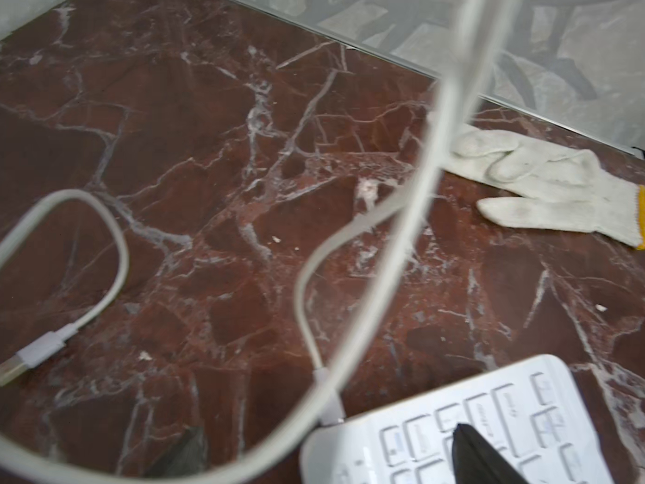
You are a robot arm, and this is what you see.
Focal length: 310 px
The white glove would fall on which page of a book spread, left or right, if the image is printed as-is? right
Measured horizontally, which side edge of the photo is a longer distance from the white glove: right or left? left
